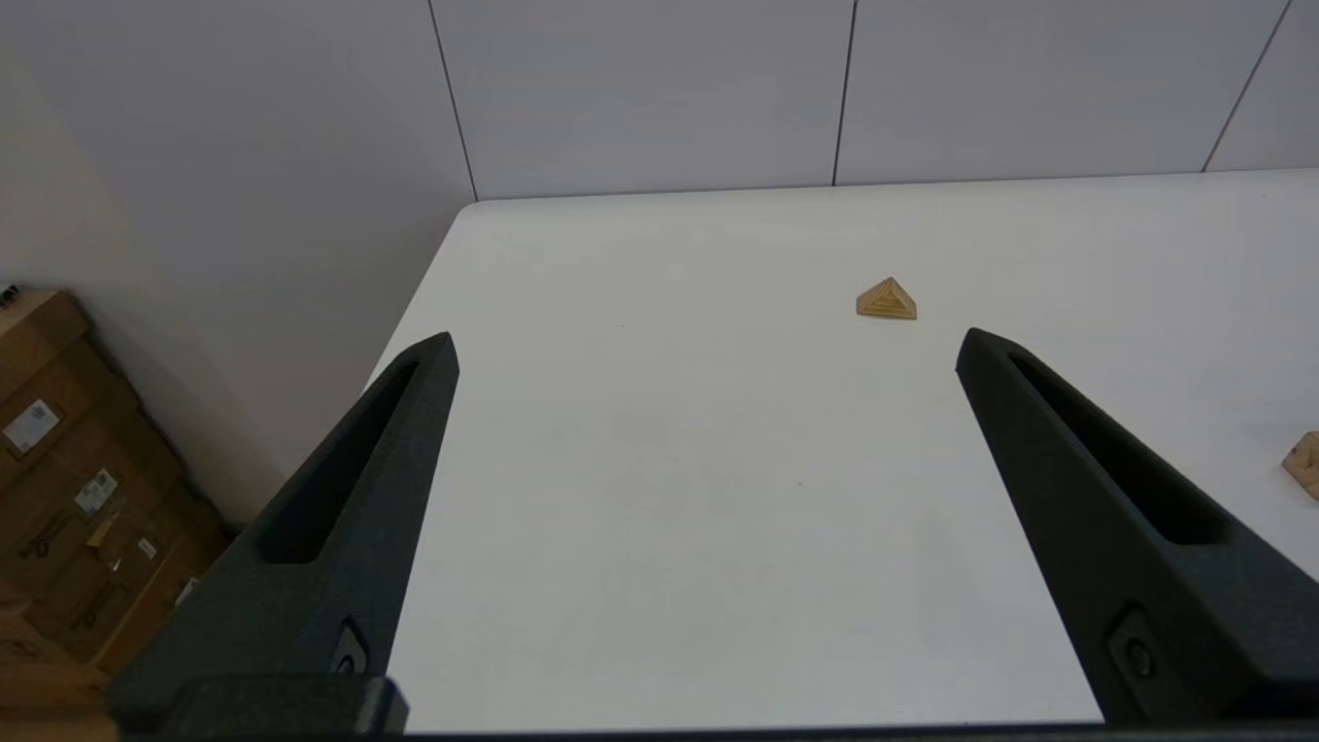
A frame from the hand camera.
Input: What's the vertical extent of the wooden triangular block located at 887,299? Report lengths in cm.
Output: 1.8 cm
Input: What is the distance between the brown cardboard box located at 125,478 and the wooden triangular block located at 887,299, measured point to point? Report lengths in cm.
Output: 111.6 cm
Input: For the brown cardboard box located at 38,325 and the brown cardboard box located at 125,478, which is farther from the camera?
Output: The brown cardboard box located at 125,478
